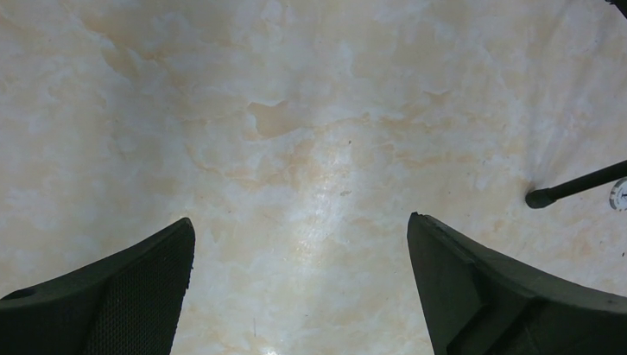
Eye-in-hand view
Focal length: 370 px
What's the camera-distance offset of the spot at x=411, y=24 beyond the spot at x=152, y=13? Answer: Roughly 5.6 cm farther from the camera.
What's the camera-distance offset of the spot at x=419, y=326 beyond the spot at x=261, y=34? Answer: Roughly 12.0 cm farther from the camera.
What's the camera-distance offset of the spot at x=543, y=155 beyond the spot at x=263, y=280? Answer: Roughly 5.5 cm farther from the camera.
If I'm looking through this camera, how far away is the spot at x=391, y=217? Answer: I'd say 35.0 cm.
